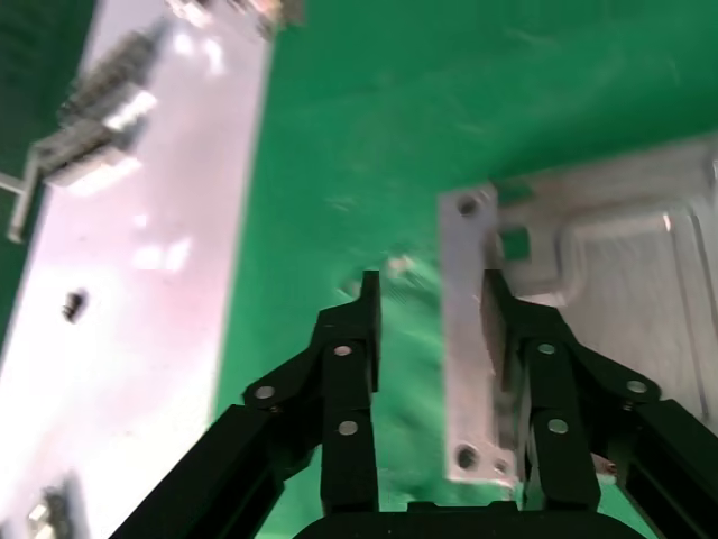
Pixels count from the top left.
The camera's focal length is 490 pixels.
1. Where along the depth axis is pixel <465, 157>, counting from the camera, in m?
Somewhere near 0.261 meters.
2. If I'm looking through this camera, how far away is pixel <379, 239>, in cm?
Depth: 27.3 centimeters.
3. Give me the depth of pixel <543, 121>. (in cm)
About 24.2 centimeters.
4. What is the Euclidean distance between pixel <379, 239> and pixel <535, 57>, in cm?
approx 12.8 centimeters
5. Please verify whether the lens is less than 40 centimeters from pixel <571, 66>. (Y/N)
Y
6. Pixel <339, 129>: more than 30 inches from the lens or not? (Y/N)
N
